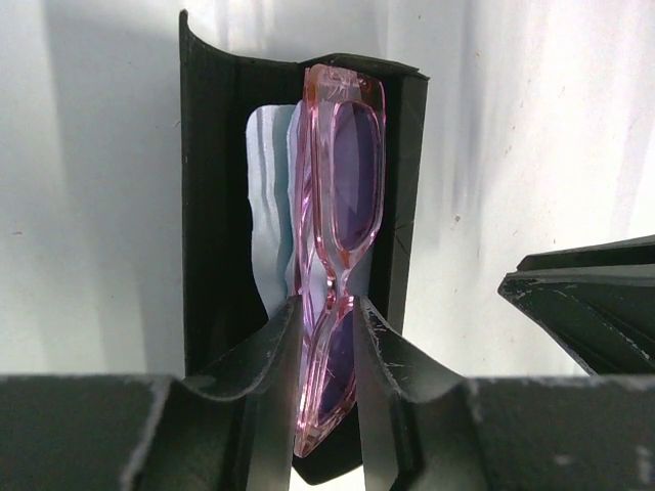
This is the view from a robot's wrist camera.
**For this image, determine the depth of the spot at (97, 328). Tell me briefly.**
I'd estimate 12.2 cm.

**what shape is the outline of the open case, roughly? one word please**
rectangular

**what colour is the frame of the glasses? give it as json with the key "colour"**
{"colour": "pink"}

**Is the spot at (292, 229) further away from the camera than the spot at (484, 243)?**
No.

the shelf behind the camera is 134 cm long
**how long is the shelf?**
the shelf is 134 cm long.

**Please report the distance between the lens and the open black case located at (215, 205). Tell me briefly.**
13.0 cm, roughly.

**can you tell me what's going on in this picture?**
a gripper is reaching over a pair of translucent glasses lying with a folded cloth in an open case on a white surface.

